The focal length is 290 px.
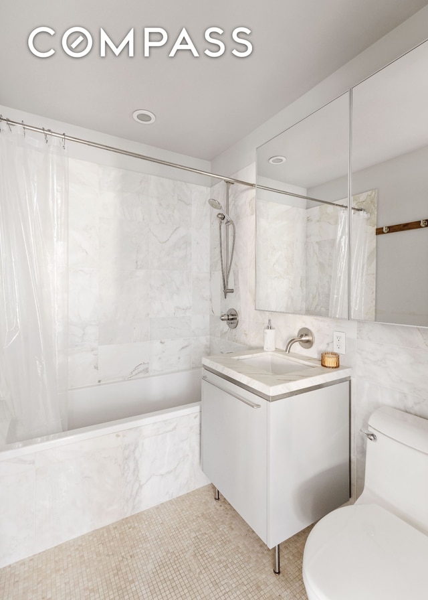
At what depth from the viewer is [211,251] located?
2.71 metres

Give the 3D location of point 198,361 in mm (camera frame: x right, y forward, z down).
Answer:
(-149, 2703, 585)

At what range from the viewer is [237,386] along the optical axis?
142 cm

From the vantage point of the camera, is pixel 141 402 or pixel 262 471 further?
pixel 141 402

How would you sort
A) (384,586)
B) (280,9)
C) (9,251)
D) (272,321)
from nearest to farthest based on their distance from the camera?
(384,586)
(280,9)
(9,251)
(272,321)

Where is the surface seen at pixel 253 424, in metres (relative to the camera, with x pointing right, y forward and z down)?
(0.18, 1.31, 0.57)

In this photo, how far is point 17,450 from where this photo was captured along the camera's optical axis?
1.32 meters

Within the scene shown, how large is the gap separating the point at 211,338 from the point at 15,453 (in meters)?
1.71

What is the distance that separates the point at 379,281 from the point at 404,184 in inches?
15.8

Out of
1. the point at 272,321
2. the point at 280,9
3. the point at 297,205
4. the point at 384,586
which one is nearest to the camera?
the point at 384,586

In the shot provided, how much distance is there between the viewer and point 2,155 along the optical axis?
4.59 ft

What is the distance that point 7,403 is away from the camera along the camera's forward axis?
1.40m

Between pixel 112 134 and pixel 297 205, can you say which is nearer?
pixel 297 205

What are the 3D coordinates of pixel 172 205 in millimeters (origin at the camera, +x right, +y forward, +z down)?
(-361, 2506, -824)

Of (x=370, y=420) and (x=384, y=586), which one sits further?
(x=370, y=420)

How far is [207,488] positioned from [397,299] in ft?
5.28

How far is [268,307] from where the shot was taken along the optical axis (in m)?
1.96

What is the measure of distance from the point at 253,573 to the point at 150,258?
207 cm

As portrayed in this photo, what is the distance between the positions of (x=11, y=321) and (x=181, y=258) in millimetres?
1447

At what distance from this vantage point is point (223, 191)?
250 centimetres

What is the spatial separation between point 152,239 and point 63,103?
1045 mm

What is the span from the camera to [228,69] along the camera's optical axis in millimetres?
1521

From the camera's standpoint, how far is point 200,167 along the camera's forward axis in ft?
8.77
